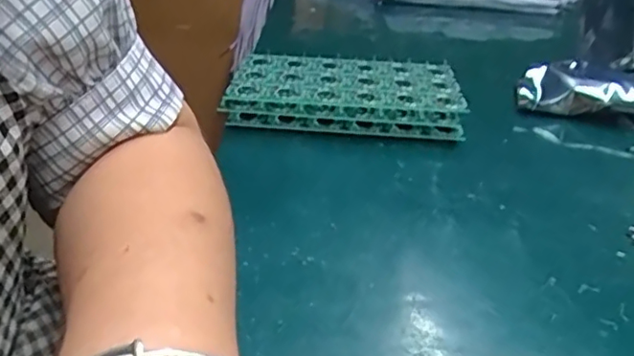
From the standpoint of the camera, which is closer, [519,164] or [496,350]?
[496,350]

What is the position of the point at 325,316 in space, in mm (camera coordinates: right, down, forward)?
(4, 72, 304)

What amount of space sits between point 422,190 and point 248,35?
0.894 metres

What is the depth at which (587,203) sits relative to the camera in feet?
1.395

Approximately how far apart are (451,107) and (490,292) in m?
0.208

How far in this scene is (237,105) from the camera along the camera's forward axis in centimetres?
49.3

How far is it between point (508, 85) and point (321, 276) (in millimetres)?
376

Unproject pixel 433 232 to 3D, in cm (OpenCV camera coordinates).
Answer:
(7.4, 3.4, 37.2)

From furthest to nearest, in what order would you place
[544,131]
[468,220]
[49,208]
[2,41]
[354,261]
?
[544,131] → [468,220] → [354,261] → [49,208] → [2,41]

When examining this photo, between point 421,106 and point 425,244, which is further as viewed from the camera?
point 421,106

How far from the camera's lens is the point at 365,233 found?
1.217ft

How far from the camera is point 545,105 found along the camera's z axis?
557mm

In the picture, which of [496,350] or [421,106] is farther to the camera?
[421,106]

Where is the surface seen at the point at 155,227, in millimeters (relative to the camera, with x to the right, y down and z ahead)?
(-60, 18, 218)

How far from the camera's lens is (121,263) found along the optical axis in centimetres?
20.2

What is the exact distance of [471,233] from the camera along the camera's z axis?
375 millimetres

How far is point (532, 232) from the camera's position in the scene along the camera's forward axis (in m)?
0.370

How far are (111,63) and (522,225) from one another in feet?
0.871

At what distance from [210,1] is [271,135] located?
125.7 centimetres

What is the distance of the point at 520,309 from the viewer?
1.020ft

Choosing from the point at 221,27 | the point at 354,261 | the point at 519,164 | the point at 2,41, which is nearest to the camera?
the point at 2,41

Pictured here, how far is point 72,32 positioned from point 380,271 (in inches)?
8.15

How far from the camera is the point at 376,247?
1.180 ft
